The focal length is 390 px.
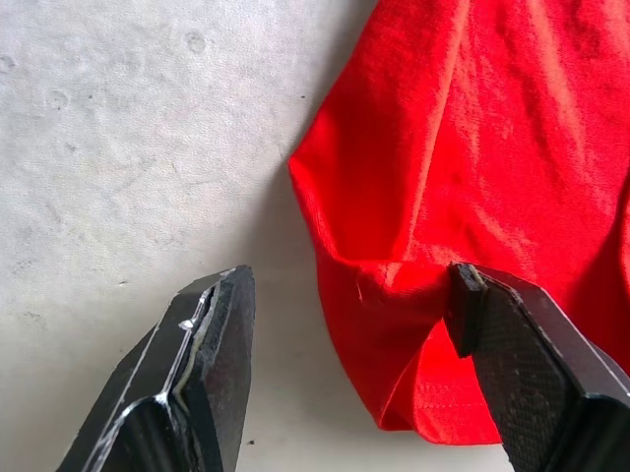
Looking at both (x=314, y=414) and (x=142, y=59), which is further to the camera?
(x=314, y=414)

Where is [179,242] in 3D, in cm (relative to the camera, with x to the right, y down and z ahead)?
(-4.1, 0.3, 11.8)

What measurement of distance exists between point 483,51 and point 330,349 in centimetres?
10.7

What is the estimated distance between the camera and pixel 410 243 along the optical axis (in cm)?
10.9

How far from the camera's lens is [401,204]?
0.354ft

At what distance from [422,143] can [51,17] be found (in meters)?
0.106

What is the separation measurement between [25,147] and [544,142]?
0.159m

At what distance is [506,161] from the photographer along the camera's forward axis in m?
0.127

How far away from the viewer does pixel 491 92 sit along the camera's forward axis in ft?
0.403

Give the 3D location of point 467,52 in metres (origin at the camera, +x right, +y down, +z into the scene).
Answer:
(0.047, -0.056, 0.119)

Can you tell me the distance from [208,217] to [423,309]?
0.223ft

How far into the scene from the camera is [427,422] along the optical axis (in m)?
0.131

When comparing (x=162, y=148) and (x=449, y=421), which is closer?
(x=162, y=148)

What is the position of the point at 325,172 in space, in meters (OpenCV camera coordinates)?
(0.003, -0.019, 0.120)

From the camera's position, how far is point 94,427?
0.056m

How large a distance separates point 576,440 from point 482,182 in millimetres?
83

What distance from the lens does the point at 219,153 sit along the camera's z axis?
0.380 ft

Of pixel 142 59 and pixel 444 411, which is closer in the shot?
pixel 142 59

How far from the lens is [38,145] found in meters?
0.107

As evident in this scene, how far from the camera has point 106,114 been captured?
109mm

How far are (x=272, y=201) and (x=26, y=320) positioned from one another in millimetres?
82
